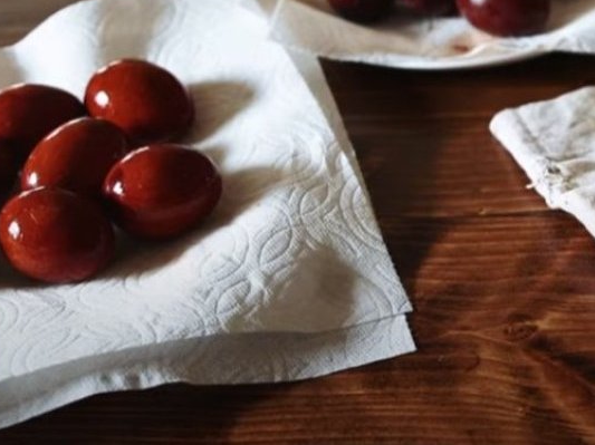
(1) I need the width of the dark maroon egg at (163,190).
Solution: 4 centimeters
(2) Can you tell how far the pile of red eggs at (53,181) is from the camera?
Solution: 99 centimeters
